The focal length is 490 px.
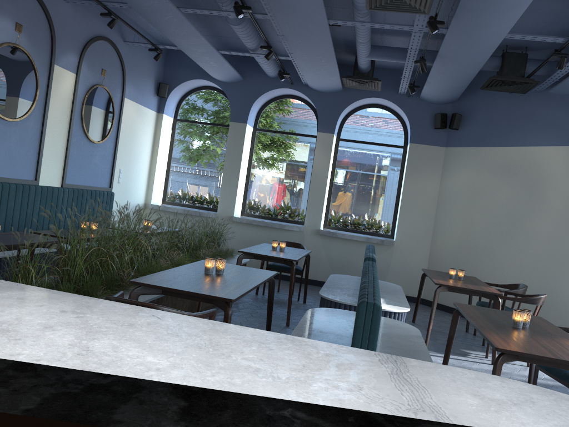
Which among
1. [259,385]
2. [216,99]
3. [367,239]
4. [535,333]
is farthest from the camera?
[216,99]

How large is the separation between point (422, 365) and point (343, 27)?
21.4 ft

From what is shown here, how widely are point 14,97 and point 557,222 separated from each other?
7.00 m

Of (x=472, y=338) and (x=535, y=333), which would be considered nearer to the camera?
(x=535, y=333)

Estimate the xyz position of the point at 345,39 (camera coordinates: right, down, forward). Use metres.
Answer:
(0.90, -2.58, 7.31)

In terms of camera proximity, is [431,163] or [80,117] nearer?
[80,117]

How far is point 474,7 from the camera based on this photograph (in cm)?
452

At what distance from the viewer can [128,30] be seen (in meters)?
7.76

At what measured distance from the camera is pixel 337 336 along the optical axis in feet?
12.1

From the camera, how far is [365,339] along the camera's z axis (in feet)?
8.22

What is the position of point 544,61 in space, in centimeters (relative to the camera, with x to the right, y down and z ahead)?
(308, -179, 583)

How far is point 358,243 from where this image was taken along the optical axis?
8.55 meters

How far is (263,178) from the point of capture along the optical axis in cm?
935

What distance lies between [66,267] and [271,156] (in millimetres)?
6234

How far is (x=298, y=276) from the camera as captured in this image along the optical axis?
8724 millimetres

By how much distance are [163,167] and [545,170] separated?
655 cm

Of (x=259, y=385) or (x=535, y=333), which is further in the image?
(x=535, y=333)

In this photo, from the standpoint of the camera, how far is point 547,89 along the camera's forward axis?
6987 millimetres

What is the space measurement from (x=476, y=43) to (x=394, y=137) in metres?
3.62

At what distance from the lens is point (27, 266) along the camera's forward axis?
3365 mm

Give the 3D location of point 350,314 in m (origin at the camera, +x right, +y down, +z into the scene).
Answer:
(0.60, 0.93, 4.51)

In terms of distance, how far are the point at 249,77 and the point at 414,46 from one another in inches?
144

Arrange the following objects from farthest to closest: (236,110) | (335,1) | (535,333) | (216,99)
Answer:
(216,99)
(236,110)
(335,1)
(535,333)
